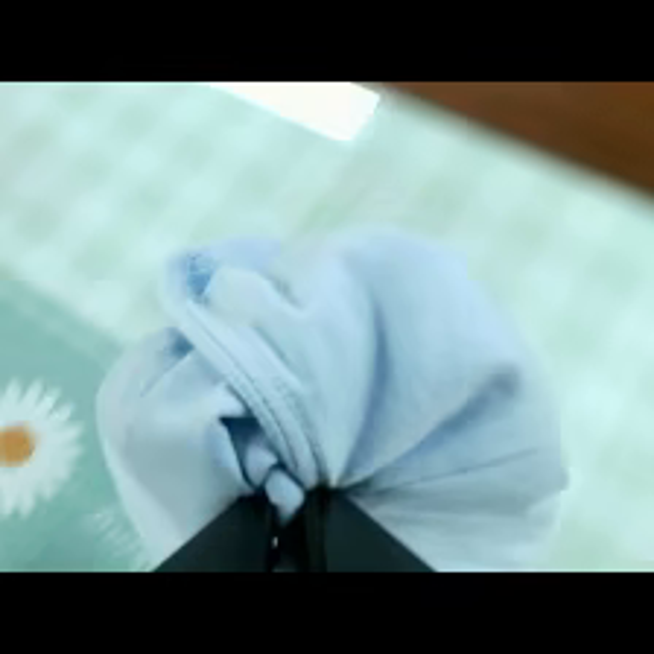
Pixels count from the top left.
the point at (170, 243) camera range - 617 mm
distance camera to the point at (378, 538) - 148 mm
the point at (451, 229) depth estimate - 587 mm
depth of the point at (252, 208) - 617 mm
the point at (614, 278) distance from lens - 547 mm
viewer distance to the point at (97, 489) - 551 mm
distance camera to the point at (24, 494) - 558 mm
